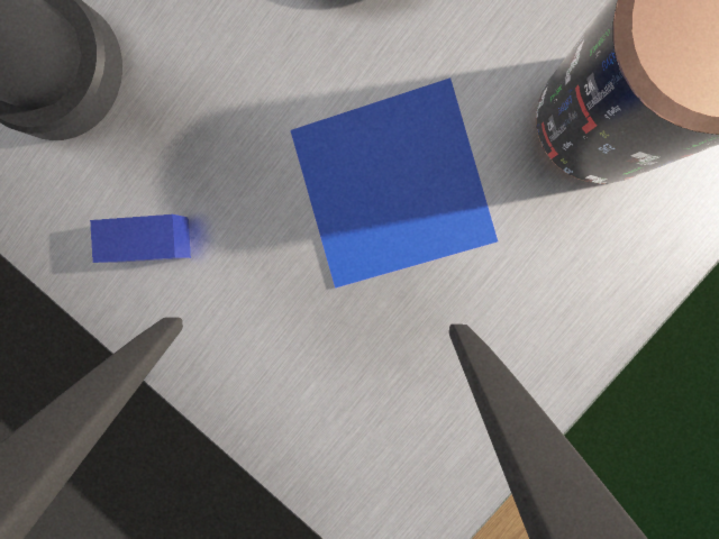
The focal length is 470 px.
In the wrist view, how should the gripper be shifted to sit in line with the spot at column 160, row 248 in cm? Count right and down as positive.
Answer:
(-9.9, -0.4)
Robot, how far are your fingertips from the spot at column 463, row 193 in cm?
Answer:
13.1
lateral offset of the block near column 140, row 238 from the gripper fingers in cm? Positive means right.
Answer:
-11.0
